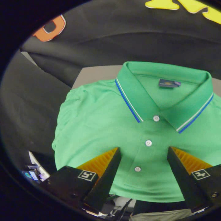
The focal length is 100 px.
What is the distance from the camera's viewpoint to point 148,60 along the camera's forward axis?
0.510m

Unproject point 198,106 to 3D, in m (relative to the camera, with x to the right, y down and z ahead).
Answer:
(0.120, -0.007, 0.096)

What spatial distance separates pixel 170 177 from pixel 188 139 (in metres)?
0.067

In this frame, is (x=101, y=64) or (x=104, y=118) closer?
(x=104, y=118)

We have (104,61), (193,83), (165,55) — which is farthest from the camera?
(104,61)

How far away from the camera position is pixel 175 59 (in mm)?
421

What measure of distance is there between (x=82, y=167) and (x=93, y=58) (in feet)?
2.195

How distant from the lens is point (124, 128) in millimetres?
133

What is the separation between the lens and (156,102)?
12.9cm

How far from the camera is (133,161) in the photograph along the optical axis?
0.111 m

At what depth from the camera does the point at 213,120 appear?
0.272 feet

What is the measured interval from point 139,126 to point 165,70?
0.365 feet

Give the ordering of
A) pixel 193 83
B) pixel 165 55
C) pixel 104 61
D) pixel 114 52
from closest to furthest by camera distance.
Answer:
pixel 193 83, pixel 165 55, pixel 114 52, pixel 104 61

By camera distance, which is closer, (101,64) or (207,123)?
(207,123)

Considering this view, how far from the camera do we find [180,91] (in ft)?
0.392

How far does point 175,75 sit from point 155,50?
43.2cm

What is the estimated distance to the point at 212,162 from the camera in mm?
61

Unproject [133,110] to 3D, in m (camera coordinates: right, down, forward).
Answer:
(0.032, 0.000, 0.135)

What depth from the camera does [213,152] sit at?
2.63 inches

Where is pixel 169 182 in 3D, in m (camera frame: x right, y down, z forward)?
(0.066, 0.115, 0.080)

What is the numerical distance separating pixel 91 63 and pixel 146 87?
63.2 centimetres

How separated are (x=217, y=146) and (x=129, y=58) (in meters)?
0.636
